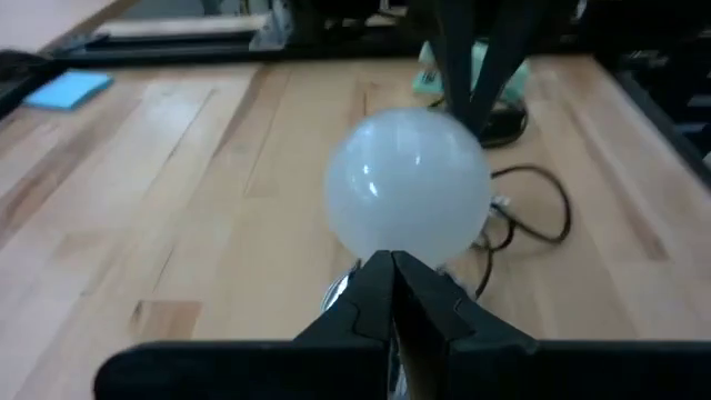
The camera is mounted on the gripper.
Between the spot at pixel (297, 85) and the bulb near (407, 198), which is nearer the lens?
The bulb near (407, 198)
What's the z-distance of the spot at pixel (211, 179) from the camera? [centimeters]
33.0 cm
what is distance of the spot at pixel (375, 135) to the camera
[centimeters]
13.0 cm
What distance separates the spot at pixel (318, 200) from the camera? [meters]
0.305 m
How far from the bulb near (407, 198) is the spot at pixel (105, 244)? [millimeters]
273 mm
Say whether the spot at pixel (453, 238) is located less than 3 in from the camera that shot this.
No
